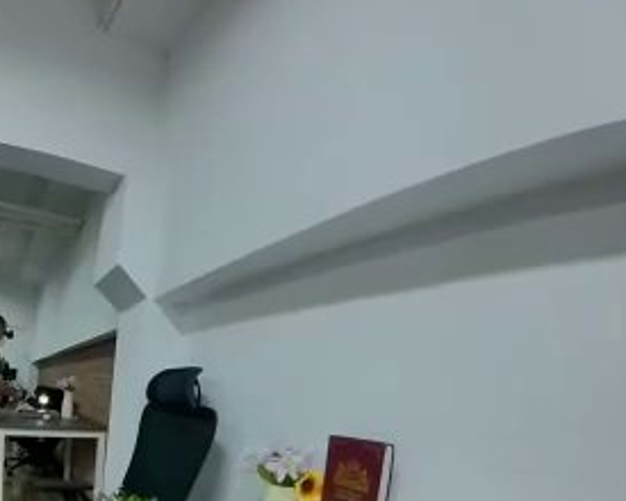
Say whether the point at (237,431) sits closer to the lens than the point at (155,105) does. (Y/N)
Y

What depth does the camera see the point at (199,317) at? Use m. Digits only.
1.43

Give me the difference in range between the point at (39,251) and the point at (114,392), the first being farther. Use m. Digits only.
2.53

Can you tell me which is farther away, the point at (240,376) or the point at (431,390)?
point at (240,376)

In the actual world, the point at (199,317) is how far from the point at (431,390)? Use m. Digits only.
1.01

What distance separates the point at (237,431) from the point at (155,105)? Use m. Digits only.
1.85

